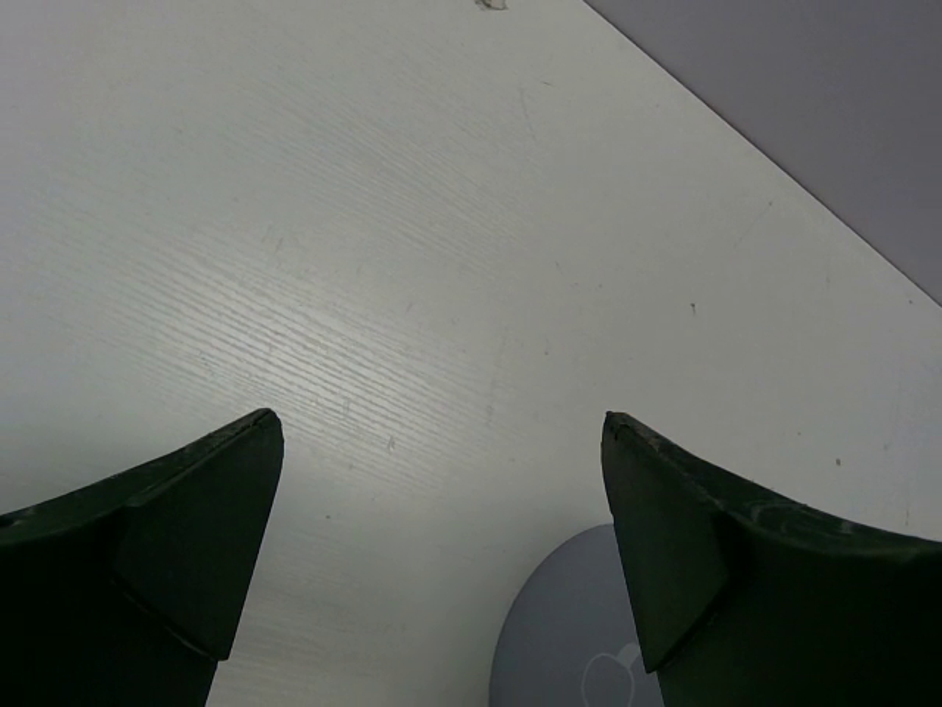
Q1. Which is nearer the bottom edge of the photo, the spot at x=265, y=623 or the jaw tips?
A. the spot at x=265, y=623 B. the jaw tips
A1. A. the spot at x=265, y=623

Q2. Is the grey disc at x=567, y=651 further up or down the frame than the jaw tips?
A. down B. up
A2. A. down

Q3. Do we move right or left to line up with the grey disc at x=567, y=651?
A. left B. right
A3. B. right

